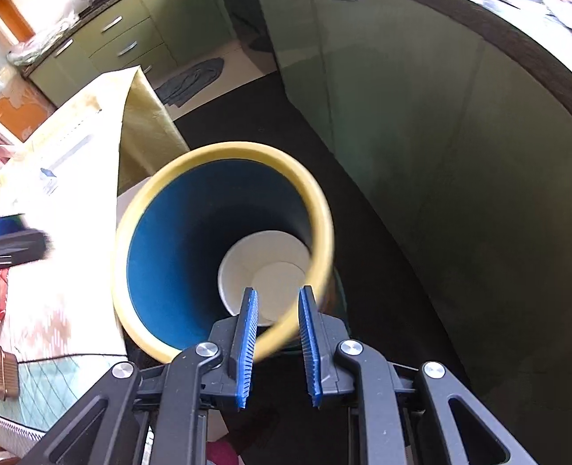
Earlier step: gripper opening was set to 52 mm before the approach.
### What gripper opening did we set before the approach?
52 mm

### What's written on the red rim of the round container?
The rim is pale yellow, not red.

### depth from camera for the white paper bowl at <266, 272>
The camera is 0.365 m from the white paper bowl at <266, 272>.

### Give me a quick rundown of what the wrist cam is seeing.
The black gripper fingers are over a round bin with a dark blue inside and a white round item at the bottom. A table with a light cloth is on the left, and a glossy green panel runs along the right. There are green drawers with metal handles in the back.

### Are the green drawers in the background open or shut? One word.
Shut

